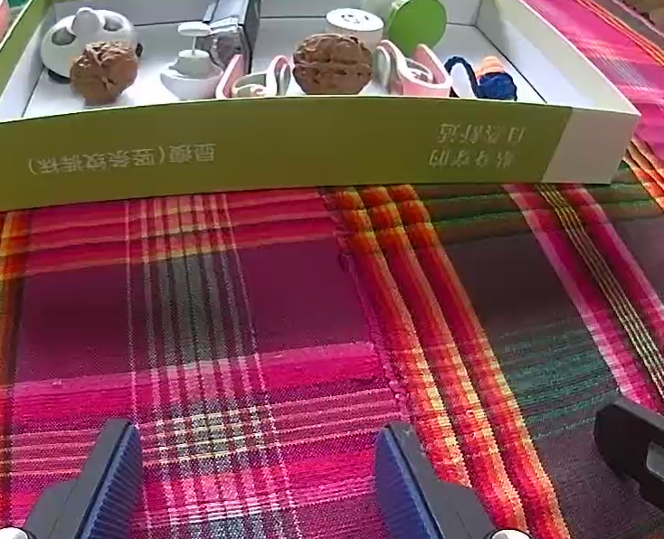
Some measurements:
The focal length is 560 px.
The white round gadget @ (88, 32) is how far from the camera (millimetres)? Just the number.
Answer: 215
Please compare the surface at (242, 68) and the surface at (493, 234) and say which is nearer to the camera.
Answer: surface at (493, 234)
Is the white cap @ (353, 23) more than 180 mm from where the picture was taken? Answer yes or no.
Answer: yes
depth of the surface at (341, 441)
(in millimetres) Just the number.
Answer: 128
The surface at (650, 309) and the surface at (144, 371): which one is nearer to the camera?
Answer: surface at (144, 371)
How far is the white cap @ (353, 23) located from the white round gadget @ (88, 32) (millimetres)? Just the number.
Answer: 120
